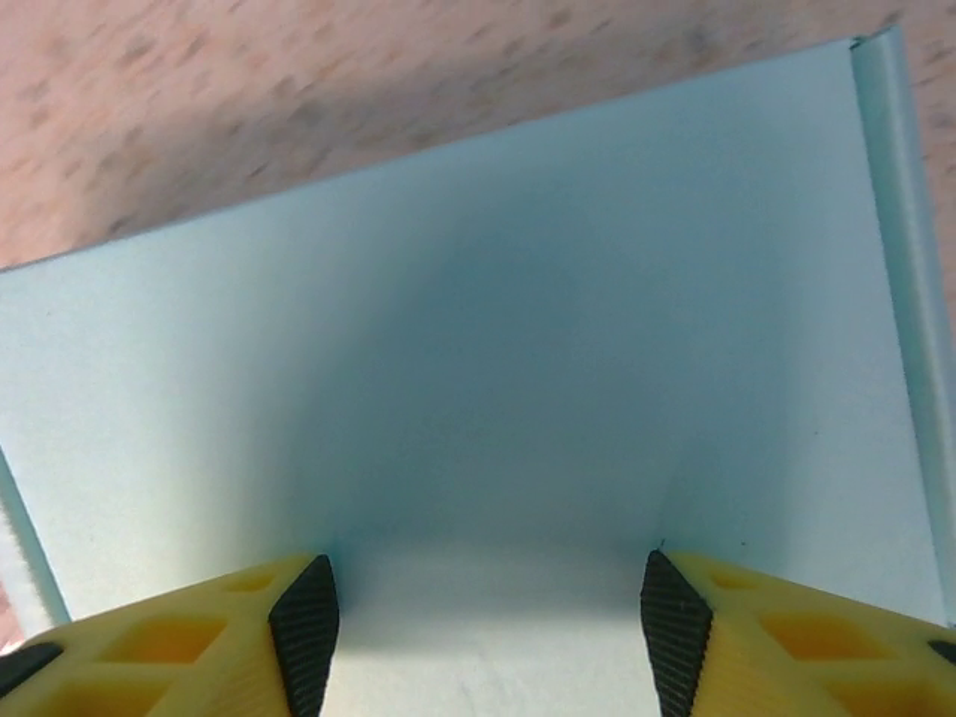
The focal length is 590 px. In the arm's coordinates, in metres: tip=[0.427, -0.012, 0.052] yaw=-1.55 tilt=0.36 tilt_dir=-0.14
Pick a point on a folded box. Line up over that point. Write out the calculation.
Folded box: pixel (478, 344)
Spot straight below the gripper: (487, 572)
Gap right in the image ≈ -0.001 m
Gap up in the image ≈ 0.038 m
Image right, in the arm's axes = (cos(yaw), sin(yaw)) = (cos(-1.55), sin(-1.55)) = (0.021, -1.000)
Image up, in the arm's axes = (-sin(yaw), cos(yaw)) = (1.000, 0.021)
Move = gap right × image right + gap up × image up = -0.001 × (0.021, -1.000) + 0.038 × (1.000, 0.021) = (0.038, 0.002) m
New position = tip + move = (0.427, -0.012) + (0.038, 0.002) = (0.465, -0.010) m
Length of the move = √(0.038² + 0.002²) = 0.038 m
Already lined up (within 0.02 m)? 0.038 ≥ 0.02, so no
